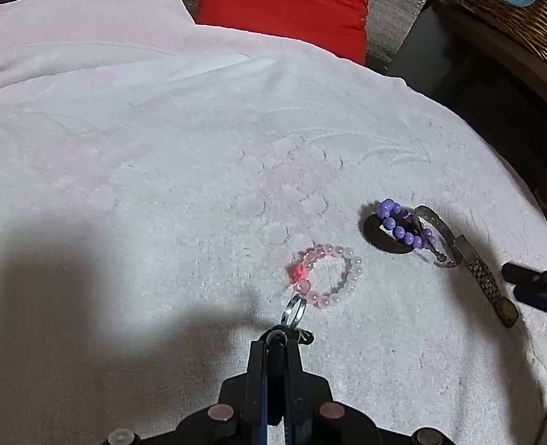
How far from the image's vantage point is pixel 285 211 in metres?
0.228

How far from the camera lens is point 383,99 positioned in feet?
1.542

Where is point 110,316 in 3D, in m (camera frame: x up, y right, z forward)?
(-0.047, -0.086, 0.146)

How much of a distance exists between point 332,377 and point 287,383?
82 millimetres

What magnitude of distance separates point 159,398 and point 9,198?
0.177 metres

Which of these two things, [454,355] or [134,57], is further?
[134,57]

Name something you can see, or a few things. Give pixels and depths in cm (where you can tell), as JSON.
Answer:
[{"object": "white towel", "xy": [114, 204], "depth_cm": 19.2}, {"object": "small key ring", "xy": [294, 313]}, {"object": "pink bead bracelet", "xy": [328, 276]}]

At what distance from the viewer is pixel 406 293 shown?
210 millimetres

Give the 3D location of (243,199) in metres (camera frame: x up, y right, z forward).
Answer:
(0.016, -0.021, 0.224)

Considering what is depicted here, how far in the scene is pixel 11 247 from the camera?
149mm

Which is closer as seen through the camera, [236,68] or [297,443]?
[297,443]

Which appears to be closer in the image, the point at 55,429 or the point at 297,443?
the point at 297,443

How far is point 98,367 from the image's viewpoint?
5.00 inches

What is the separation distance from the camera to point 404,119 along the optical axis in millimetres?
439

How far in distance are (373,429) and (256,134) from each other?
0.257 meters

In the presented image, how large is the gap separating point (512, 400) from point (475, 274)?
4.80 inches

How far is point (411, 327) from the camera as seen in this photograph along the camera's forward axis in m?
0.192

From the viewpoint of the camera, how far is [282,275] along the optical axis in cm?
19.2
